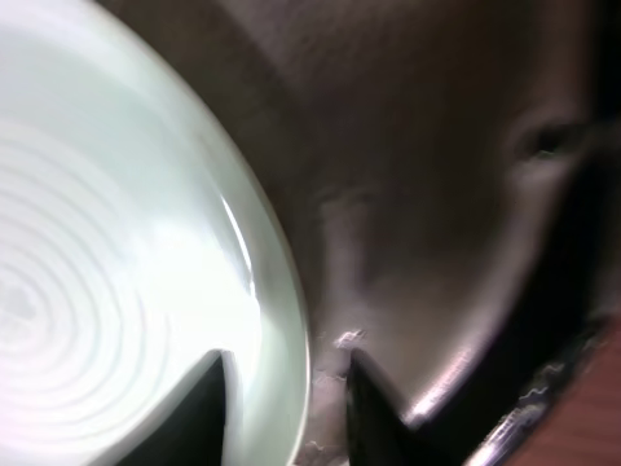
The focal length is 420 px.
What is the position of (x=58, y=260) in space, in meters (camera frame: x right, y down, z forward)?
(-0.071, 0.008, 0.113)

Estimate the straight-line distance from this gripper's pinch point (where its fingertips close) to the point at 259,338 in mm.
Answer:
25

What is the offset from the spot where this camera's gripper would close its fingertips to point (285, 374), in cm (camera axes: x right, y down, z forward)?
(-0.1, 0.7, 2.8)

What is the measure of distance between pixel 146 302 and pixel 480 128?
0.316 ft

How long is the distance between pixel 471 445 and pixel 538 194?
7.6cm

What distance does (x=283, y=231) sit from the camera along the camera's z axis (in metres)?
0.11

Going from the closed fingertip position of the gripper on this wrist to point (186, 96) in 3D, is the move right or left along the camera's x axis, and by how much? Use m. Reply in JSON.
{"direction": "left", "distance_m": 0.022}

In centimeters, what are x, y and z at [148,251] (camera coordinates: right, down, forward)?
(-4.4, 0.5, 11.0)

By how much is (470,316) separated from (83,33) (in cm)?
11.8

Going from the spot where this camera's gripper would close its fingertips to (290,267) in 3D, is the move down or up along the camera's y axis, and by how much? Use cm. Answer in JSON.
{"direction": "up", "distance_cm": 2.5}

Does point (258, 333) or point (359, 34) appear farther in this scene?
point (258, 333)

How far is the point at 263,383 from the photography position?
0.12 metres

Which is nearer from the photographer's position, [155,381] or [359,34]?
[359,34]

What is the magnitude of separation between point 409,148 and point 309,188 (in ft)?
0.08

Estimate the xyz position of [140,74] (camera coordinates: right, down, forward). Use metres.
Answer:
(-0.040, -0.038, 0.096)

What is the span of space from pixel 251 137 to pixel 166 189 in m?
0.03

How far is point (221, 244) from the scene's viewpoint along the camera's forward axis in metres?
0.11

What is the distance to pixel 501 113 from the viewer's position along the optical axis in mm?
96

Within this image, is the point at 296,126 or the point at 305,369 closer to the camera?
the point at 296,126

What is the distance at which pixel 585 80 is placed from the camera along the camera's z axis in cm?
9.3

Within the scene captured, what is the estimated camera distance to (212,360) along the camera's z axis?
0.12 metres

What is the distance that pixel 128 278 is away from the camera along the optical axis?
0.11 meters

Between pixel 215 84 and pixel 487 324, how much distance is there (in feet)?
0.30

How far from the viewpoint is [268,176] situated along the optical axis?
10.3 centimetres

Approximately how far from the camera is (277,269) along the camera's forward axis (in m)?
0.11
